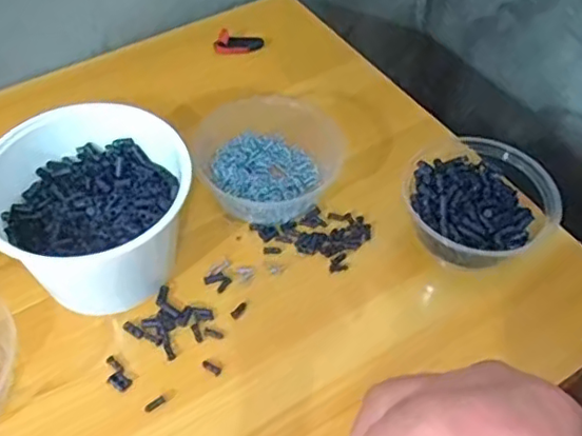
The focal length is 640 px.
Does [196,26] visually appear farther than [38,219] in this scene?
Yes

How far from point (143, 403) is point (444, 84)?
740mm

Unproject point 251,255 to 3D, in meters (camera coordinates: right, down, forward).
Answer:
(-0.036, 0.034, 0.586)

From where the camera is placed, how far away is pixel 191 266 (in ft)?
1.89

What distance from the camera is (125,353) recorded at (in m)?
0.52

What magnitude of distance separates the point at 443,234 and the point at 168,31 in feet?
1.42

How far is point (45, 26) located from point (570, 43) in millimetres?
661

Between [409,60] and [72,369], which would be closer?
[72,369]

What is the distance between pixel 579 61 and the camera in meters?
0.86

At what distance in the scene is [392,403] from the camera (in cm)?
23.7

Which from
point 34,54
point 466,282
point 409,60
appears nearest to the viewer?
point 466,282

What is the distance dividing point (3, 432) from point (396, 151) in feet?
1.47

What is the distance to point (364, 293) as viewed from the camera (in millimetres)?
571

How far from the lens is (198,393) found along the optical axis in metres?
0.50

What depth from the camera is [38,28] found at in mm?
685

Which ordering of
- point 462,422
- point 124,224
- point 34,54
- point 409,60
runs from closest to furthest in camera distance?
point 462,422, point 124,224, point 34,54, point 409,60

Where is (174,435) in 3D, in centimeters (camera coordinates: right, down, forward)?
(-8.8, 16.5, 48.1)

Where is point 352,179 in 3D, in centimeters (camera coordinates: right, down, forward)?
(6.3, -3.9, 65.5)

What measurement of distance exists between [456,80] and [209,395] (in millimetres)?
712

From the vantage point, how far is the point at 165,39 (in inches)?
29.95

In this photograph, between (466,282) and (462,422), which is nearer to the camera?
(462,422)

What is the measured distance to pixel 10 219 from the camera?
51.7 cm

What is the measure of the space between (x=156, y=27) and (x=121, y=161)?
28.5 cm
